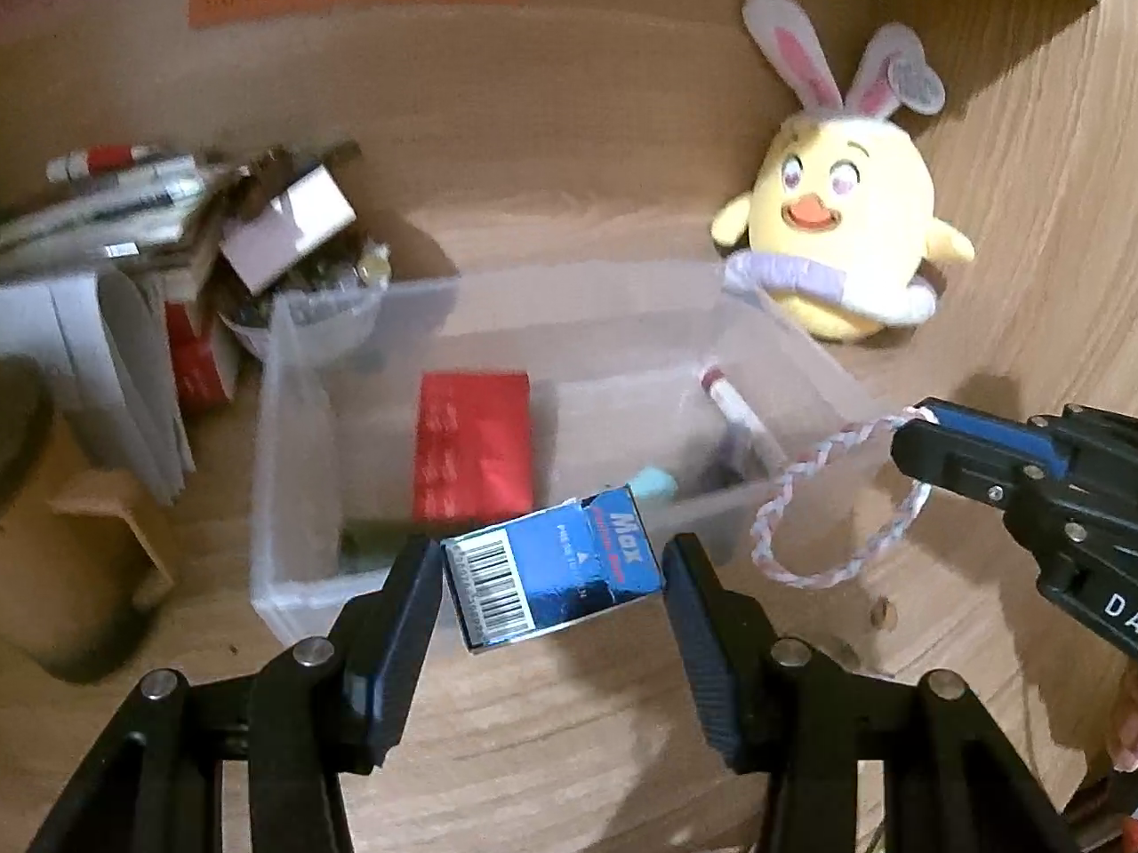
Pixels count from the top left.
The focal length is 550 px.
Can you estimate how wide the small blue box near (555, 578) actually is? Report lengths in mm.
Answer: I'd say 27 millimetres.
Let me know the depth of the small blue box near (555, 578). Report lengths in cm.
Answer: Estimated at 11.7 centimetres.
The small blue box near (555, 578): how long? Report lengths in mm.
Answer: That's around 46 millimetres.
